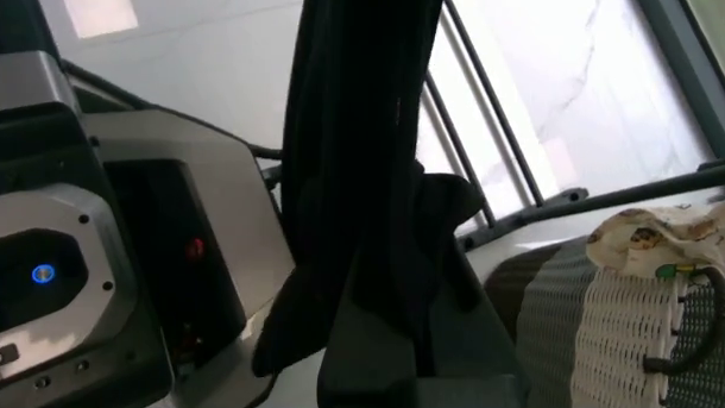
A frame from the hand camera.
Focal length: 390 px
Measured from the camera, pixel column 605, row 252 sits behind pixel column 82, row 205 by 175 mm.
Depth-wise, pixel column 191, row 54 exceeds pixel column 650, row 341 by 381 mm.
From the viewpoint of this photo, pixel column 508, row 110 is 961 mm away.
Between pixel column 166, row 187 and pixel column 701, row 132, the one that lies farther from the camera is pixel column 701, row 132.
